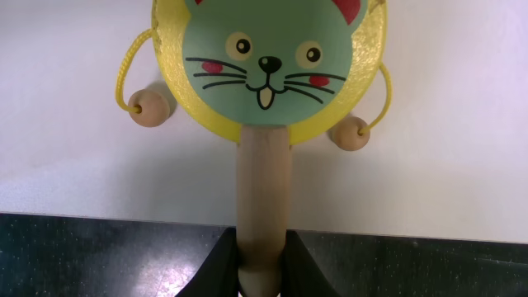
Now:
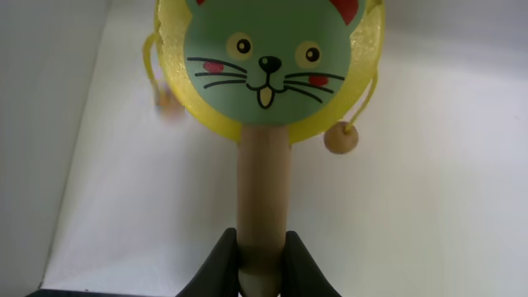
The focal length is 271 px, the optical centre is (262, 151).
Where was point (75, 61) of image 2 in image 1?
out of view
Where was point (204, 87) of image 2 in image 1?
moved
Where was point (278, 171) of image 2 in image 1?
moved
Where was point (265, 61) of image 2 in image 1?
moved
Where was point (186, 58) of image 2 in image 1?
moved
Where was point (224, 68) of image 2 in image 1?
moved
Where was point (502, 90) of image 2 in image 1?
out of view
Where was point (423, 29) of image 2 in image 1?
out of view
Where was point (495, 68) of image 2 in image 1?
out of view
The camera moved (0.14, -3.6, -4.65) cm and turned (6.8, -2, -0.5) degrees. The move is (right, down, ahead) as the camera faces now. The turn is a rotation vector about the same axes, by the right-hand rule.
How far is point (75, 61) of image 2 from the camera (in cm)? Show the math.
Match in image 1: out of view, so can't triangulate
Depth by eye ≈ 13.4 cm
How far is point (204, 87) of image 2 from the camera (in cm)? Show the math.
Match in image 1: it moved, so can't triangulate
Depth by eye ≈ 7.6 cm
